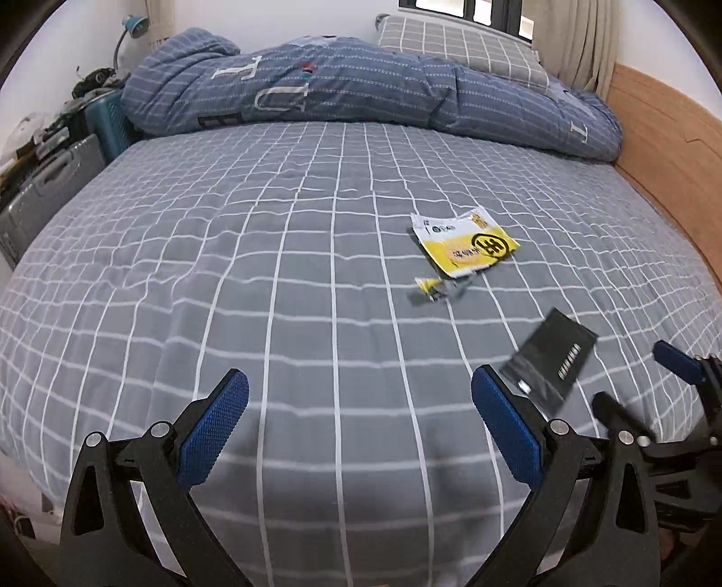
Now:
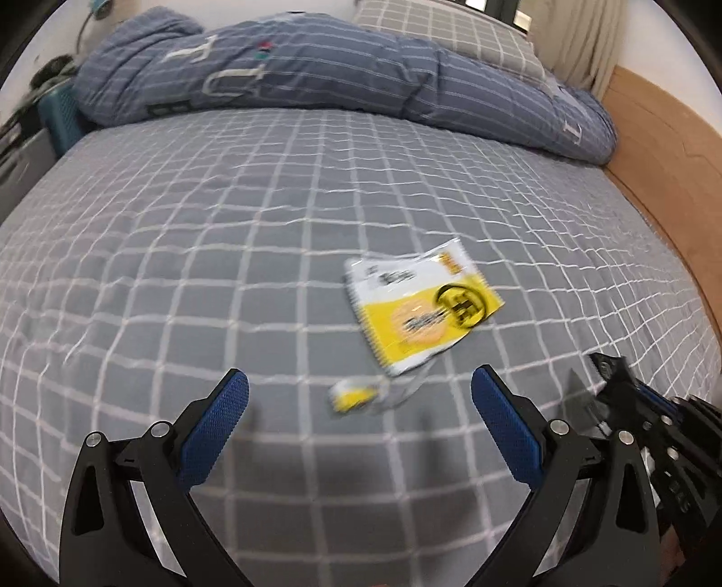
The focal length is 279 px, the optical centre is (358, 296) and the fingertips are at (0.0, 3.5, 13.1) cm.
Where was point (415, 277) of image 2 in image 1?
[456, 228]
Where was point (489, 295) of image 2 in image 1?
[510, 240]
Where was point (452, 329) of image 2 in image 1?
[485, 256]
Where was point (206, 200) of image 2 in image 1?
[286, 185]
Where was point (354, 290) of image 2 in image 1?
[415, 235]
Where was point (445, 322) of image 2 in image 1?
[479, 254]
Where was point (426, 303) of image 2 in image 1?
[465, 243]
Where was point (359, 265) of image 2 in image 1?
[417, 219]
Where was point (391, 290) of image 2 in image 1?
[441, 235]
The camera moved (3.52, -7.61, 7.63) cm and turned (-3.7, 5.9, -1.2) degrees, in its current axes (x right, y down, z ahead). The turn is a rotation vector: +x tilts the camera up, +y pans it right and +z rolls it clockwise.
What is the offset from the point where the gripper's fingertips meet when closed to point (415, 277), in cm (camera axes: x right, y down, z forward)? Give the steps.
Same point in image 1: (456, 228)
Lens distortion: too large to triangulate
Depth ≈ 21.4 cm
Right of the camera = (x - centre x) · depth / focal length = (415 - 358) · 21.4 / 279 = 4.4 cm
Down from the camera = (y - centre y) · depth / focal length = (277 - 296) · 21.4 / 279 = -1.5 cm
From the fingertips = (right, down, depth) - fingertips = (4.4, -1.5, 21.4) - (0.0, 3.5, 13.1) = (4.4, -5.0, 8.3) cm
Is that point where the fingertips would close? no
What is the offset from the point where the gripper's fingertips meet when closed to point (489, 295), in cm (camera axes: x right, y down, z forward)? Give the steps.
Same point in image 1: (510, 240)
Lens distortion: too large to triangulate
Depth ≈ 20.7 cm
Right of the camera ≈ 10.6 cm
Down from the camera ≈ -0.1 cm
From the fingertips = (right, down, depth) - fingertips = (10.6, -0.1, 20.7) - (0.0, 3.5, 13.1) = (10.6, -3.6, 7.6) cm
Is that point where the fingertips would close? no
